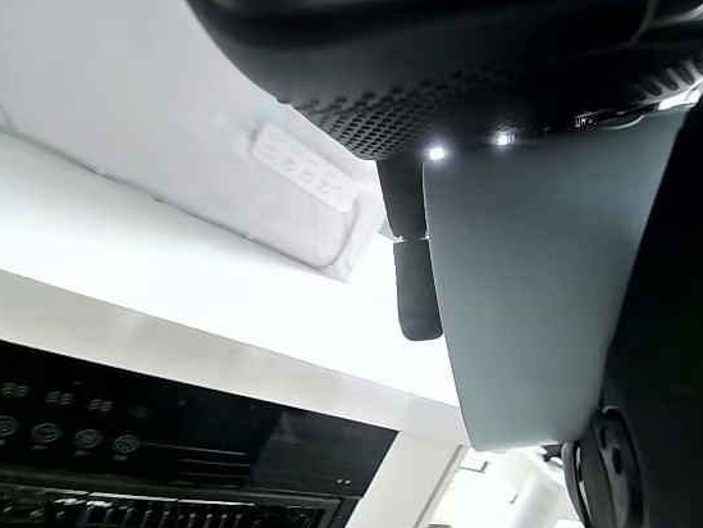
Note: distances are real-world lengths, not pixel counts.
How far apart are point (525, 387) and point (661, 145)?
0.055m

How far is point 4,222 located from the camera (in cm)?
27.0

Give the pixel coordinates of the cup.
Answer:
(526, 295)

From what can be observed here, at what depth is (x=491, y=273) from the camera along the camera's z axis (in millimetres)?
79

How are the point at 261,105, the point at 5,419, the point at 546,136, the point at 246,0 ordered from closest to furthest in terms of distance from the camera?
the point at 246,0, the point at 546,136, the point at 5,419, the point at 261,105

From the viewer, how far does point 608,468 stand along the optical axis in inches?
2.83

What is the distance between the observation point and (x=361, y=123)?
0.061 meters

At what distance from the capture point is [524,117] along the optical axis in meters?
0.061

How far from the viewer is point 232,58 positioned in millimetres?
50

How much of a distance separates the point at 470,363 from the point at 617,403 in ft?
0.099

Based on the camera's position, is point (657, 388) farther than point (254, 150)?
No

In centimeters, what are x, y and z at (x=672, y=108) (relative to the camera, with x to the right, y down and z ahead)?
(5.3, -2.6, 5.9)

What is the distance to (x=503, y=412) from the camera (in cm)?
8.7

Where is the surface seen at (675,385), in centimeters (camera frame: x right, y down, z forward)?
(5.2, 2.0, 5.7)

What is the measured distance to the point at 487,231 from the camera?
0.077 metres

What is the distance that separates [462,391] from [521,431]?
0.016 m

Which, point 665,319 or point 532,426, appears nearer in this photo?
point 665,319

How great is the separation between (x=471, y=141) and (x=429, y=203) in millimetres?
17
